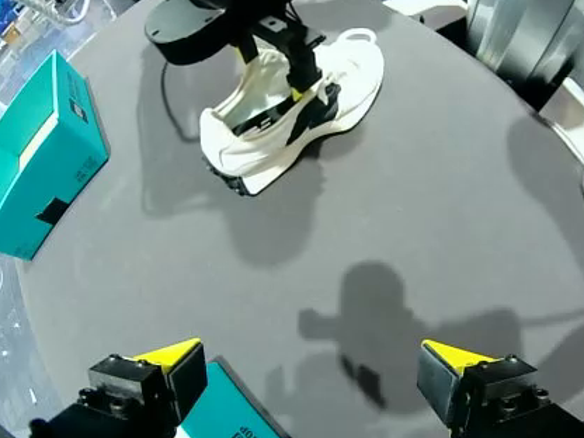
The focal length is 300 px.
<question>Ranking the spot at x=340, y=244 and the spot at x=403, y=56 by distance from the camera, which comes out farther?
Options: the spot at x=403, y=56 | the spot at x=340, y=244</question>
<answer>the spot at x=403, y=56</answer>
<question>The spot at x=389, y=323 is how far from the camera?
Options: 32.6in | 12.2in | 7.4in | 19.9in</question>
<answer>12.2in</answer>
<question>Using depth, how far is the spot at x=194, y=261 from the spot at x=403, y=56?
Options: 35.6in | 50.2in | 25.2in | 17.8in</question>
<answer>17.8in</answer>
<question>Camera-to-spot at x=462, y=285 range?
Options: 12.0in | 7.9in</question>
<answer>12.0in</answer>
